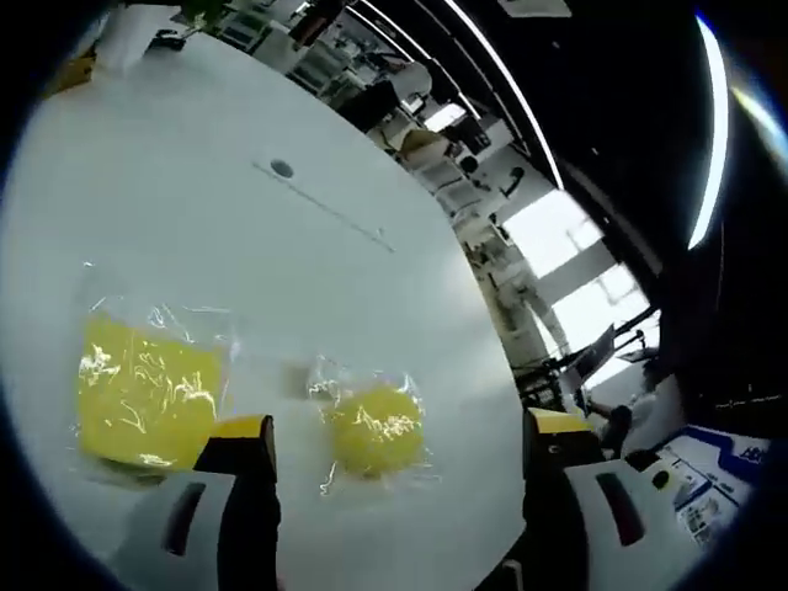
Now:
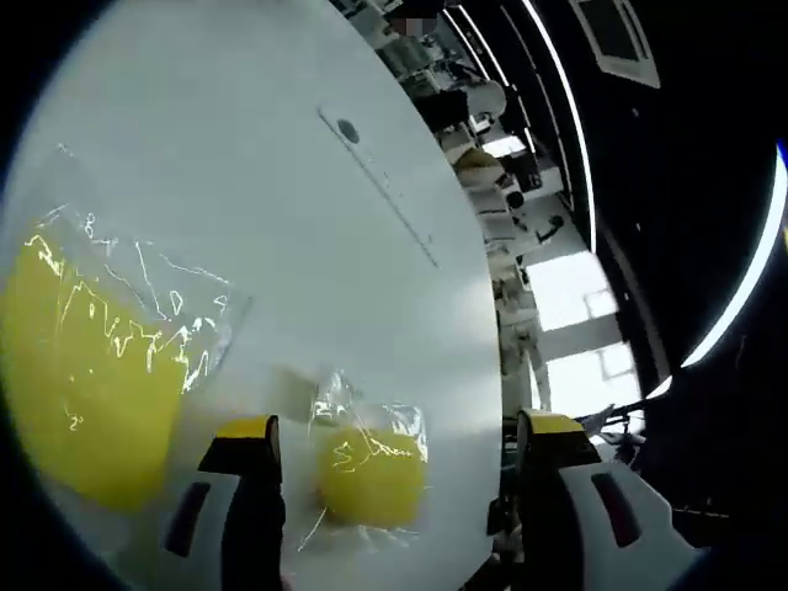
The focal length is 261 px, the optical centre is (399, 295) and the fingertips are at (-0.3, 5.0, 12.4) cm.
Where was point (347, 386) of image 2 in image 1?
[331, 363]
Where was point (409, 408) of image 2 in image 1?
[398, 373]
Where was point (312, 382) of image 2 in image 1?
[304, 367]
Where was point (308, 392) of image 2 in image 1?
[303, 375]
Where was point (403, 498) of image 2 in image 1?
[406, 446]
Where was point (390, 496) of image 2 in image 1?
[394, 446]
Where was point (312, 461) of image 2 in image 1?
[317, 427]
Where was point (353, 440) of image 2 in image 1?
[349, 404]
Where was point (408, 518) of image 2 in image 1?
[414, 462]
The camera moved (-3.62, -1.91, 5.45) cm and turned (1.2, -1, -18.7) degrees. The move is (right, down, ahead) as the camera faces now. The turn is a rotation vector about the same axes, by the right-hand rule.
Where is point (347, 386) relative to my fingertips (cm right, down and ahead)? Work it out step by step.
Match in image 1: (331, 363)
Lens distortion: small
With the camera's turn undone = (331, 363) rotated by (-1.2, 1, 18.7) degrees = (316, 344)
Shift in y = 344 - 386 = -42 px
Pixels from centre = 344 - 295 = 49 px
Depth = (focal length * move down - pixels from centre * move ahead) / shift = (261 * (-1.91) - 49 * 5.45) / (-42) = (-498.51 - 267.05) / (-42) = -765.56 / (-42) = 18.2 cm
Right of the camera: about -3.8 cm
Down from the camera: about 6.7 cm
From the fingertips = (right, down, depth) - fingertips = (-3.8, 6.7, 18.2) - (-0.3, 5.0, 12.4) = (-3.5, 1.7, 5.8) cm
Would closing now pinch that exact spot? no
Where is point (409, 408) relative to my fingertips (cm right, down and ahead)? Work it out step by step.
Match in image 1: (398, 373)
Lens distortion: too large to triangulate
Estimated depth: about 24.5 cm
Right of the camera: about 1.0 cm
Down from the camera: about 11.3 cm
From the fingertips = (right, down, depth) - fingertips = (1.0, 11.3, 24.5) - (-0.3, 5.0, 12.4) = (1.3, 6.3, 12.1) cm
Would closing now pinch that exact spot? no
